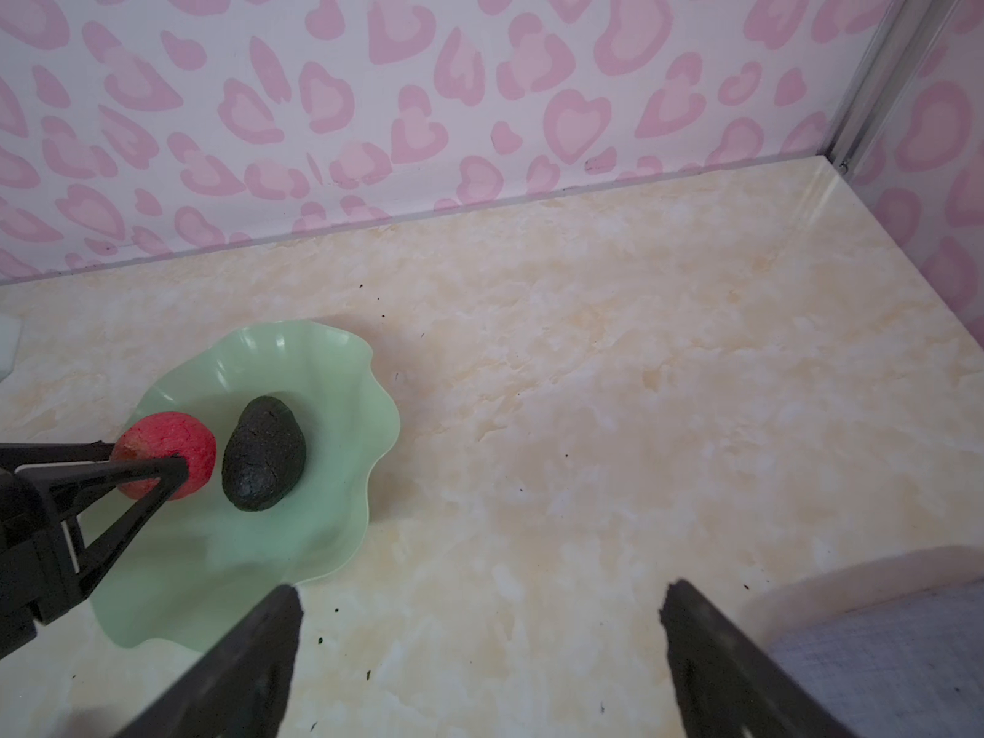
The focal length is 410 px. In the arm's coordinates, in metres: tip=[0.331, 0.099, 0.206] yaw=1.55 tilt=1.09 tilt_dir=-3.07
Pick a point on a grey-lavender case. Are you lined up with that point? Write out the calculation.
Grey-lavender case: at (913, 652)
Where the gripper would land if lowered vertically: (530, 652)
Gap right in the picture ≈ 0.187 m
Gap up in the picture ≈ -0.004 m
Picture right, in the arm's axes = (cos(yaw), sin(yaw)) = (cos(1.55), sin(1.55)) = (0.021, 1.000)
Picture up, in the arm's axes = (-sin(yaw), cos(yaw)) = (-1.000, 0.021)
Move = gap right × picture right + gap up × picture up = 0.187 × (0.021, 1.000) + (-0.004) × (-1.000, 0.021) = (0.008, 0.187) m
New position = tip + move = (0.331, 0.099) + (0.008, 0.187) = (0.339, 0.286) m
Length of the move = √(0.008² + 0.187²) = 0.187 m
Lined up (within 0.02 m)? 0.187 ≥ 0.02, so no
